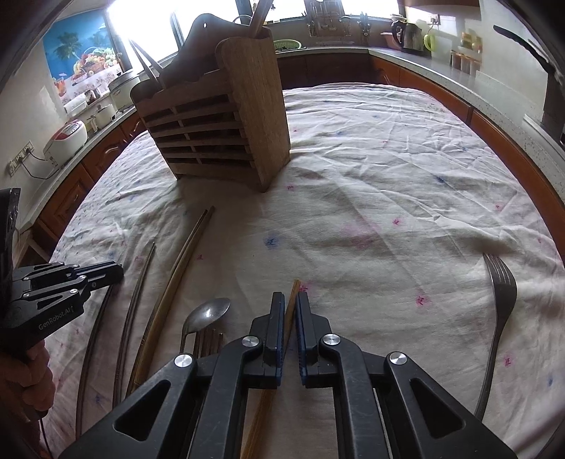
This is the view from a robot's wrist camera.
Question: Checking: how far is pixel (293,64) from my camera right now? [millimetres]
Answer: I'd estimate 906 mm.

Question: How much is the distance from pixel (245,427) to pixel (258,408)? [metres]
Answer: Best guess: 0.015 m.

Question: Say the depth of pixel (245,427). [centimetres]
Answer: It's 8.6 cm away.

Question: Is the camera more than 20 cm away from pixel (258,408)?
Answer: Nope.

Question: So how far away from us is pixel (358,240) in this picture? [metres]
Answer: Its depth is about 0.146 m.

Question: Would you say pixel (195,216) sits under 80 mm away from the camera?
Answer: Nope.

